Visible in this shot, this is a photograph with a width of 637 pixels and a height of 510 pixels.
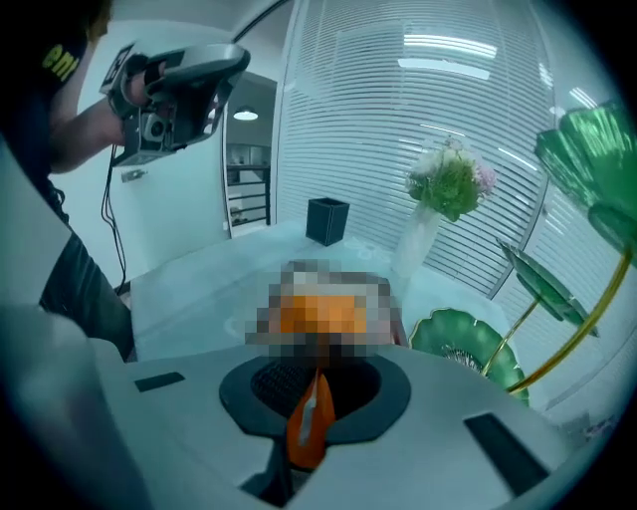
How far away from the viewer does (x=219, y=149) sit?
1.02 meters

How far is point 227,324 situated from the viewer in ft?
0.66

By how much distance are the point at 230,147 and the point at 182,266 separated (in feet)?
15.68

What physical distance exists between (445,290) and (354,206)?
414mm

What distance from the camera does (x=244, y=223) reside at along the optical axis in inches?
69.59

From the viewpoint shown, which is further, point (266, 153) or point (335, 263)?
point (266, 153)

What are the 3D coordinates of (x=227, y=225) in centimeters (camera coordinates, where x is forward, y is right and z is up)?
(127.8, -86.0, 26.6)

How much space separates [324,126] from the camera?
1.658 feet

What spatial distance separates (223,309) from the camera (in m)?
0.22

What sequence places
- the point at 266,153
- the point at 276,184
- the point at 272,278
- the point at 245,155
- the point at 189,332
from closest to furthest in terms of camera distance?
the point at 189,332, the point at 272,278, the point at 276,184, the point at 245,155, the point at 266,153

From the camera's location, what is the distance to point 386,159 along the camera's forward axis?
44.2 cm

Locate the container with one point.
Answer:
[323, 309]

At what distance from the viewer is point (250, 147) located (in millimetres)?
3768

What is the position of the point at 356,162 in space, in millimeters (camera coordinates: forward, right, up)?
(502, 142, 339)

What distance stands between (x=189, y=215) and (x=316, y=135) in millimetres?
1250

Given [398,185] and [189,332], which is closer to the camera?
[189,332]

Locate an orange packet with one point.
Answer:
[311, 423]

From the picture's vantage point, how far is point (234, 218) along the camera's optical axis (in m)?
1.73

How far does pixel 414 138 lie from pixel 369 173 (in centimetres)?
19.4
